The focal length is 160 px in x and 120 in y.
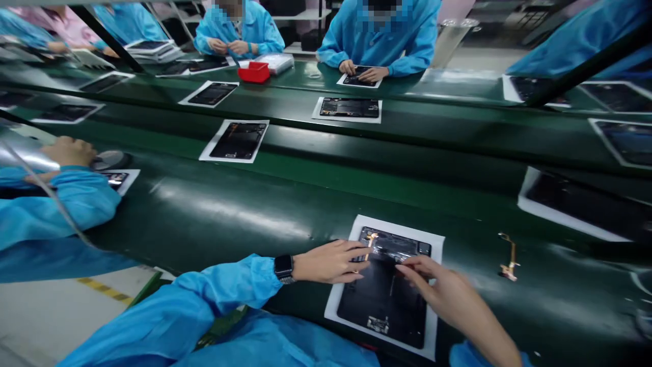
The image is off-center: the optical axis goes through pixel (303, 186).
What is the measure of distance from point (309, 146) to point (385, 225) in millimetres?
398

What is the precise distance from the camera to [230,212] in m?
0.444

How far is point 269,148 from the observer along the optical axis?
0.559 meters

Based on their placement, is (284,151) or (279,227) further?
(284,151)

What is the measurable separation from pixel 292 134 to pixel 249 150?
177mm

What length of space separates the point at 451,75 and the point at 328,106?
612mm

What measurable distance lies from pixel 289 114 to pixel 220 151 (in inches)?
13.45

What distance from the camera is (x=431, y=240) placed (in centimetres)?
36.4

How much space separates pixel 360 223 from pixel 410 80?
36.29 inches

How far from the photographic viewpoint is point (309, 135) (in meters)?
0.580

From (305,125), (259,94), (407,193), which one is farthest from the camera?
(259,94)

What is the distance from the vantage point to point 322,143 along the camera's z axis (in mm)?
554

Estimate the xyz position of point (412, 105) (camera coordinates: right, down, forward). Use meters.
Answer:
(0.432, -0.426, 0.626)

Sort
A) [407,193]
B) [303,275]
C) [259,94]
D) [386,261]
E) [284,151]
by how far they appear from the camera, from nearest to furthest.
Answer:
[303,275], [386,261], [407,193], [284,151], [259,94]

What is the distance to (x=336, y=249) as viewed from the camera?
32.4cm

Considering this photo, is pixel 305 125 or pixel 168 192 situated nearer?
pixel 168 192

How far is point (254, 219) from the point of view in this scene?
1.399ft

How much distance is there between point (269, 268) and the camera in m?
0.309

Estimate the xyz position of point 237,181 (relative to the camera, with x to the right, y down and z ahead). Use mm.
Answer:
(-206, -20, 494)

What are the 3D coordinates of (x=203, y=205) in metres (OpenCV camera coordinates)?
(-0.291, 0.073, 0.462)

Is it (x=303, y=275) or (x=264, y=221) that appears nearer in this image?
(x=303, y=275)

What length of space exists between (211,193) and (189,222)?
0.391 ft

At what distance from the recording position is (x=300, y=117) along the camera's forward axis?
0.633 metres
